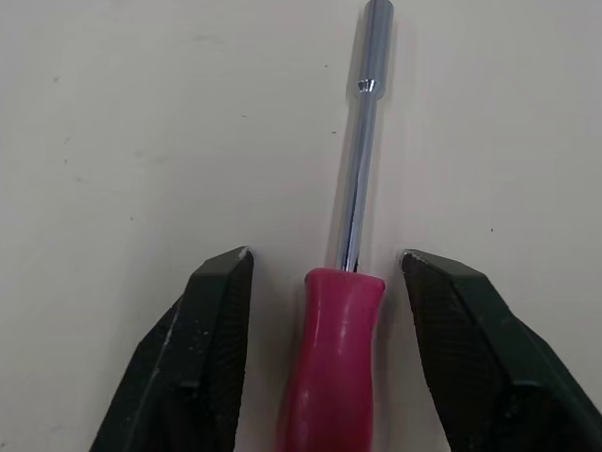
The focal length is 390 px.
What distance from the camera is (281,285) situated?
10.2 cm

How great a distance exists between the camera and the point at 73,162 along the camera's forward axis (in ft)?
0.361

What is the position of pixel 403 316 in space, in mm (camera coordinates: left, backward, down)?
(-27, -101, 24)

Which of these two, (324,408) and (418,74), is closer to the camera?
(324,408)

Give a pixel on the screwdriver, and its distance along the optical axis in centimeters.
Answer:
(340, 358), 8.4 centimeters

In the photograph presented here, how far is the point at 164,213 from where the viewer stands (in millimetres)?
106

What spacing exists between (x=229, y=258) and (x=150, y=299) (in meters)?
0.024

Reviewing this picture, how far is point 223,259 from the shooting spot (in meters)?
0.095

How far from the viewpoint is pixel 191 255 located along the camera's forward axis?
0.103m

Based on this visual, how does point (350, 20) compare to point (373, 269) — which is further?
point (350, 20)

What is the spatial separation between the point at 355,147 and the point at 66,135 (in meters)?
0.085

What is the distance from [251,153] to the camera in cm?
11.3

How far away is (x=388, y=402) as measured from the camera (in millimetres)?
95

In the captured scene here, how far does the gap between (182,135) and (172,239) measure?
1.25 inches

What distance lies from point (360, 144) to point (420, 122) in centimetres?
2.3

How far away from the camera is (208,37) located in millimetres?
124

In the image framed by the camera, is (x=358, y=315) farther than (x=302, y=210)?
No

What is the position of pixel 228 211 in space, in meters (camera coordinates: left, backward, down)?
(0.020, -0.107, -0.004)
